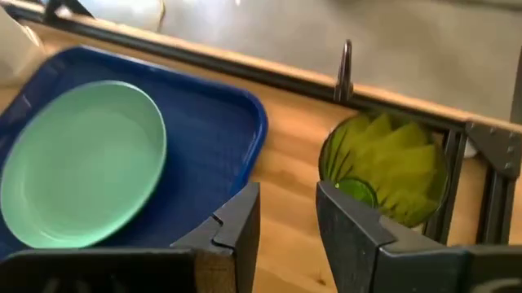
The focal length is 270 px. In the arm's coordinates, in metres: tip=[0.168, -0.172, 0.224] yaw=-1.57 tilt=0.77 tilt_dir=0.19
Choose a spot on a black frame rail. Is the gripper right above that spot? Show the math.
Black frame rail: at (499, 150)
Where the gripper would land: (307, 235)
Offset right in the picture ≈ 0.234 m
Offset up in the picture ≈ 0.093 m
Picture right, in the arm's axes = (cos(yaw), sin(yaw)) = (cos(-1.57), sin(-1.57)) = (0.001, -1.000)
Picture up, in the arm's axes = (-sin(yaw), cos(yaw)) = (1.000, 0.001)
Move = offset right × picture right + offset up × picture up = 0.234 × (0.001, -1.000) + 0.093 × (1.000, 0.001) = (0.093, -0.234) m
New position = tip + move = (0.168, -0.172) + (0.093, -0.234) = (0.261, -0.406) m
Length of the move = √(0.093² + (-0.234)²) = 0.252 m
Lined up (within 0.02 m)? 0.252 ≥ 0.02, so no
